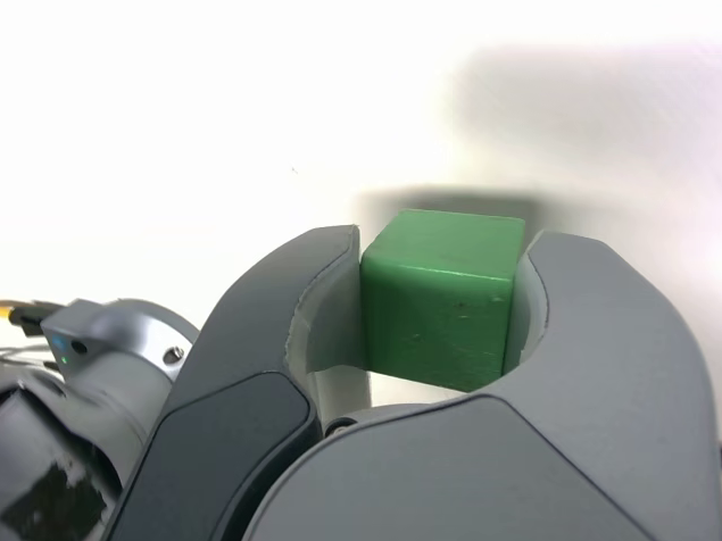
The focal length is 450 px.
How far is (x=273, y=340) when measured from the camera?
0.263ft

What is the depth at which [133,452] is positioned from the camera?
0.233 metres

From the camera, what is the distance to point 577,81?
15.7 centimetres

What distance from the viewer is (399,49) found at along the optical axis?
0.168 meters

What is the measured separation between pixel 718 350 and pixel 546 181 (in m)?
0.108

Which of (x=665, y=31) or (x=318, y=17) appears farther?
(x=318, y=17)

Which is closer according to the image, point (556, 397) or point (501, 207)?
point (556, 397)

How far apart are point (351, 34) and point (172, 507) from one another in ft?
0.546

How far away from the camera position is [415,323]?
115 millimetres

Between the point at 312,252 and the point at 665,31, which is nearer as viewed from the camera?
the point at 312,252

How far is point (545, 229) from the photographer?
0.185m

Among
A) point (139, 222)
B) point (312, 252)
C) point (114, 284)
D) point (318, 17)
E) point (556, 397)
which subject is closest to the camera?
point (556, 397)

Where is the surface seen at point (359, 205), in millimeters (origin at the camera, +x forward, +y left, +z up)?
(204, 0, 30)

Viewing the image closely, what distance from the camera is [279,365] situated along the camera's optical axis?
0.075 m

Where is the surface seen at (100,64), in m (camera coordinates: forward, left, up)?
(0.204, 0.121, 0.096)

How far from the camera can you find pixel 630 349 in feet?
0.222

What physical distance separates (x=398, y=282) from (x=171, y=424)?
0.201 feet

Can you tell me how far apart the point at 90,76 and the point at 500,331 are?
22.0 cm

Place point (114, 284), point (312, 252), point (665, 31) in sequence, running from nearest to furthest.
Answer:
point (312, 252)
point (665, 31)
point (114, 284)

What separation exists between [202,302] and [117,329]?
57 millimetres

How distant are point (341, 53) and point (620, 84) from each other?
102 millimetres

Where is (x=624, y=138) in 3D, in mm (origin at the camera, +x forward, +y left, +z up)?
(161, -96, 48)

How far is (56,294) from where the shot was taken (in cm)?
29.8
